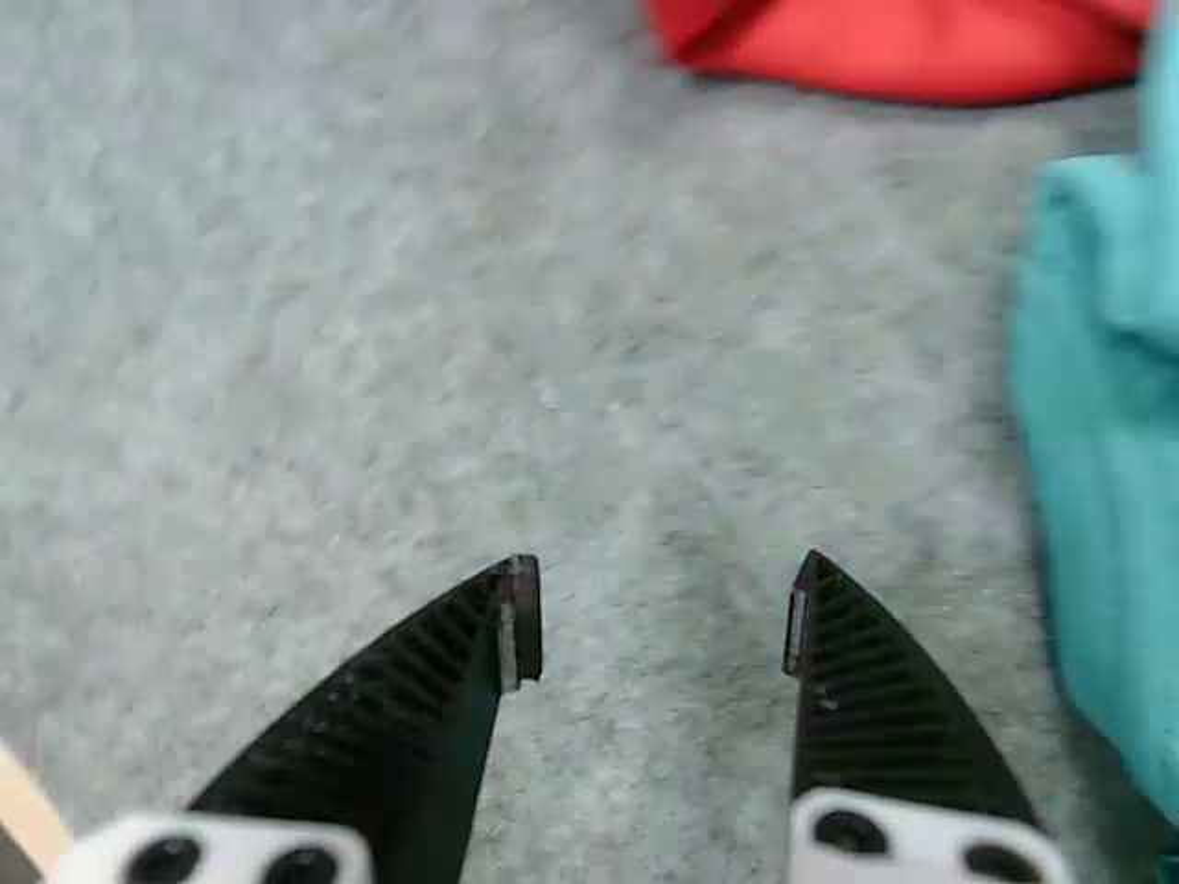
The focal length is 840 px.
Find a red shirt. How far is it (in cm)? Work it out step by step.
Position in the image: (901, 46)
Opposite edges: (664, 53), (1141, 53)
Size in pixels = 1141 - 664 = 477 px
Physical size ≈ 8.7 cm
Depth = focal length · physical size / size in pixels = 840 · 8.7 / 477 = 15.3 cm
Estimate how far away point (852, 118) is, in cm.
16.4
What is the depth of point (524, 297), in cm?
17.1
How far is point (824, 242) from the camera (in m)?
0.166
